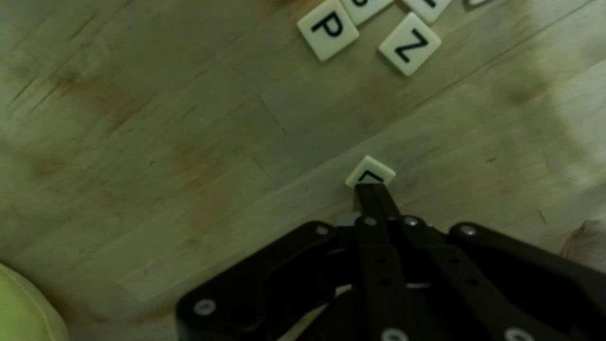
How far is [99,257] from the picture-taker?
205mm

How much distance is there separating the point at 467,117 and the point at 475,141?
0.014m

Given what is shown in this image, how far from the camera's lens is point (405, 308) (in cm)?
7.6

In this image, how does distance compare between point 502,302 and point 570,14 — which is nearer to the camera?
point 502,302

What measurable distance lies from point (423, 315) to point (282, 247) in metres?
0.045

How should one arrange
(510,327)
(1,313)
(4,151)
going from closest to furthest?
1. (510,327)
2. (4,151)
3. (1,313)

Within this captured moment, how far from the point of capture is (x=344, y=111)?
16.0cm

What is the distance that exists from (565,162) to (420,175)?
73mm

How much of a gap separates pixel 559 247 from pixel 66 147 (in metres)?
0.275

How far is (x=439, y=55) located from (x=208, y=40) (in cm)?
9.7

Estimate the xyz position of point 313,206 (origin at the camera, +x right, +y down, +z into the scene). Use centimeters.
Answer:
(0.4, 1.9, 18.7)

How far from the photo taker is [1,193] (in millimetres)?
181

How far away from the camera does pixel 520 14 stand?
0.459 ft

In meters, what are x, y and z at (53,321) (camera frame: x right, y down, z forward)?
(-0.151, 0.089, 0.209)

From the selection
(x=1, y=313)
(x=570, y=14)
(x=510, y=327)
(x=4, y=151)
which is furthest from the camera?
(x=1, y=313)

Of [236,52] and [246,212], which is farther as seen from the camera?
[246,212]

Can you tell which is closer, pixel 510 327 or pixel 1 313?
pixel 510 327

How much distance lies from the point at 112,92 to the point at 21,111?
0.146 ft

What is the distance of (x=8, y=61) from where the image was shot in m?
0.146

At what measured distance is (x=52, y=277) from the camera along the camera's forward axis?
0.213 meters

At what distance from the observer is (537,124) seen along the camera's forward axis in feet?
0.542

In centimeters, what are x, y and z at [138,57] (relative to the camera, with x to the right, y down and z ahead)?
(-7.0, -4.8, 14.6)

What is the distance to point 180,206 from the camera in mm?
186
